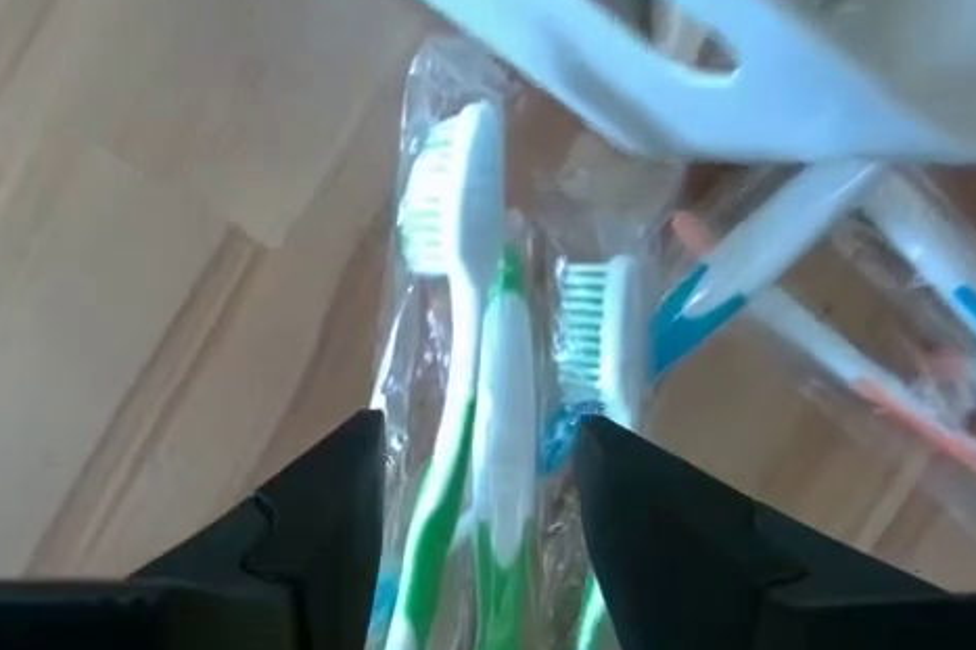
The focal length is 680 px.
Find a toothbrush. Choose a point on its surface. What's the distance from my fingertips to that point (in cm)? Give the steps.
Where the fingertips would meet: at (480, 454), depth ≈ 11.0 cm
Toothbrush: at (774, 237), depth ≈ 14.4 cm
Ahead = object depth - fingertip depth = 14.4 - 11.0 = 3.4 cm
Right of the fingertips ≈ 6.6 cm
Down from the fingertips ≈ -4.0 cm
Distance = sqrt(ahead^2 + right^2 + down^2) = sqrt(3.4^2 + 6.6^2 + (-4.0)^2) = 8.4 cm
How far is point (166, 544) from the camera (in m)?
0.151
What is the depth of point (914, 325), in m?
0.164
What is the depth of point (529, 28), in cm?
13.1
